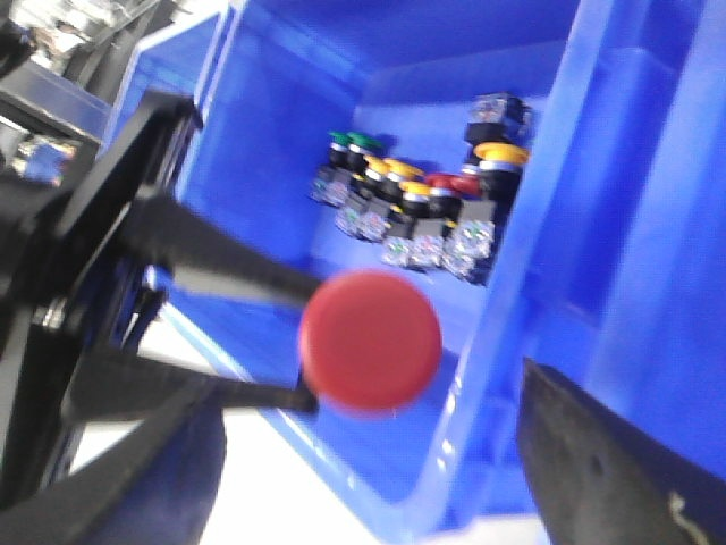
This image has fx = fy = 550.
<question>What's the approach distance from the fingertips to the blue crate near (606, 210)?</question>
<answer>10.2 cm</answer>
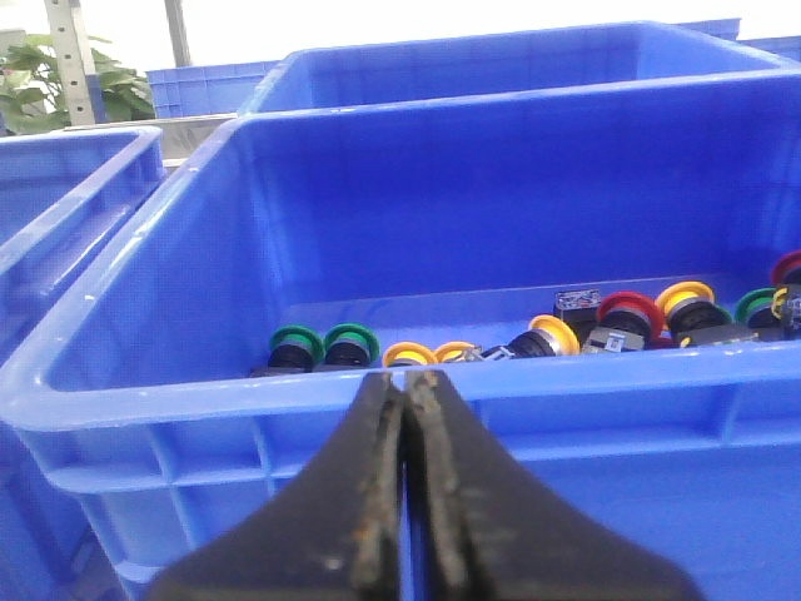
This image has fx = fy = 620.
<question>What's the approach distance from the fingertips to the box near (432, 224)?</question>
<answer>35.6 cm</answer>
